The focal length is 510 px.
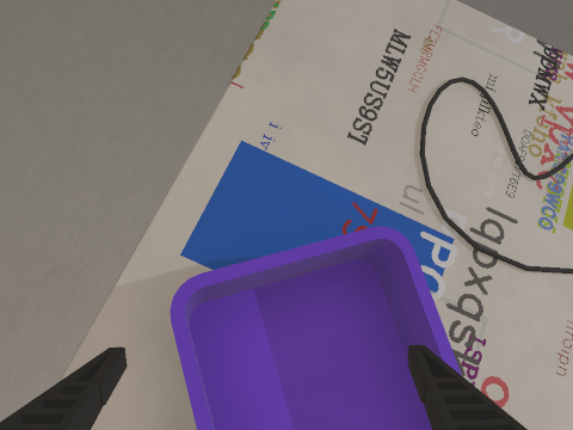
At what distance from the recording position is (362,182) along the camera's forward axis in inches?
14.53

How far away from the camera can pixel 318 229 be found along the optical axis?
35.3 cm

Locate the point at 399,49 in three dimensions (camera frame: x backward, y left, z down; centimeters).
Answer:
(-41.2, -9.2, -13.5)

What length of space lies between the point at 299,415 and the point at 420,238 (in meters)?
0.147

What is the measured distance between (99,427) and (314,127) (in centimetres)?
24.0

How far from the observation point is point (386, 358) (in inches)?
12.91

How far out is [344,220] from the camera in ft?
1.174

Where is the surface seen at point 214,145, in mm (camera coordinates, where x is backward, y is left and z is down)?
(-362, 51, -49)

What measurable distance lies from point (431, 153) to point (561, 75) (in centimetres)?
15.2

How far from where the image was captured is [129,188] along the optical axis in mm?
1308

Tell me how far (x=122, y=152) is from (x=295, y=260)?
114.8 cm

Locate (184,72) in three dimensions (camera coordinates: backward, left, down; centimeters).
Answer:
(-143.4, 28.3, -39.7)

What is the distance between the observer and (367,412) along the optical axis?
316 millimetres

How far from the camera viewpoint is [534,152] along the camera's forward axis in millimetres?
398

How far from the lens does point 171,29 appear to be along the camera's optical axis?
147.2 cm

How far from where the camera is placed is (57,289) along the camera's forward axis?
120.9 cm
